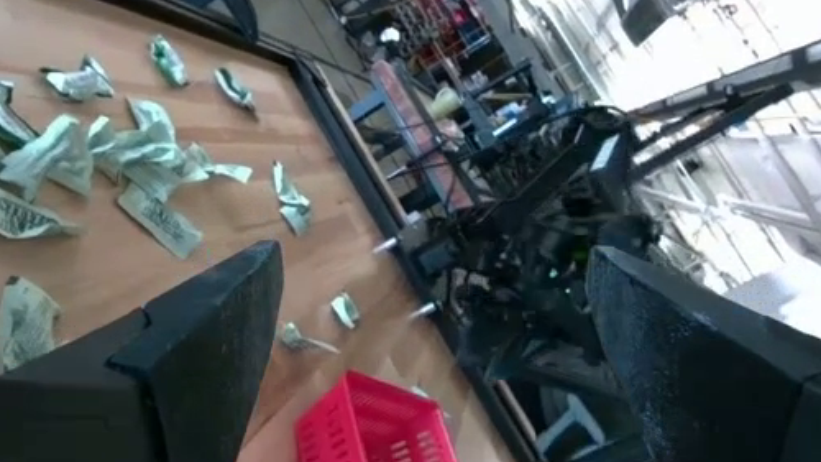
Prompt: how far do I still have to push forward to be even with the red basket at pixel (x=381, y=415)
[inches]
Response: 9.7 inches

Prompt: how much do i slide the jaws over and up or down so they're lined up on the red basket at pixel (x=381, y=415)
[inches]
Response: 0.9 inches to the left / 10.7 inches down

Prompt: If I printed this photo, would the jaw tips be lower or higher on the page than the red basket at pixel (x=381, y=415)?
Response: higher

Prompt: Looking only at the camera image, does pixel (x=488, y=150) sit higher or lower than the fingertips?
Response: higher

